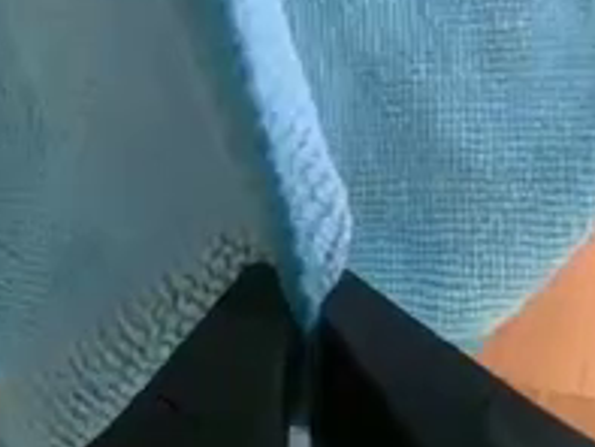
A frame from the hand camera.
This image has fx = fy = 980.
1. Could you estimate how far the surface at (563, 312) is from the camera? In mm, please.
~209 millimeters
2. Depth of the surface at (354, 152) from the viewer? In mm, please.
~183 millimeters
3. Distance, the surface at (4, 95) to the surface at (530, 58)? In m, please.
~0.100 meters
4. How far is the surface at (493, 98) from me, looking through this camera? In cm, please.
~18.8 centimeters
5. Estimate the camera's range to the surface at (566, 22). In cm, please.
~18.9 centimeters
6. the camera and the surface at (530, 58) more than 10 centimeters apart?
yes
